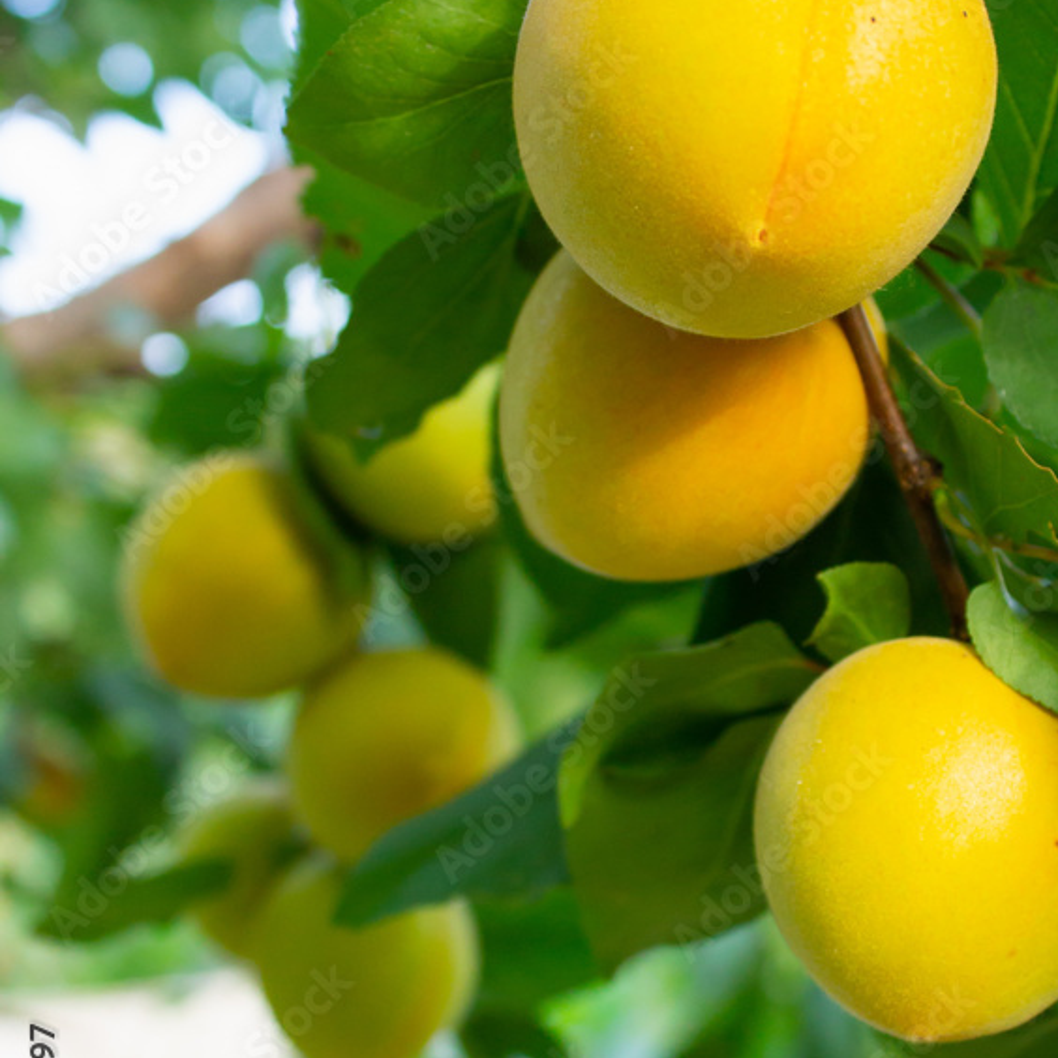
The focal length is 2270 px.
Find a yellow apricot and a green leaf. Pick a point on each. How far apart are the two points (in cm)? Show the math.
Yellow apricot: pixel (751, 90), depth ≈ 21.1 cm
Green leaf: pixel (676, 788), depth ≈ 27.2 cm
Difference across the image ≈ 7.2 cm
Depth difference = 27.2 - 21.1 = 6.1 cm
Total distance = √(difference across the image² + depth difference²) = √(7.2² + 6.1²) = 9.4 cm
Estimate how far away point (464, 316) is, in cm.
28.4
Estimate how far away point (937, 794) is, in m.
0.227
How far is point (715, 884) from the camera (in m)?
0.280
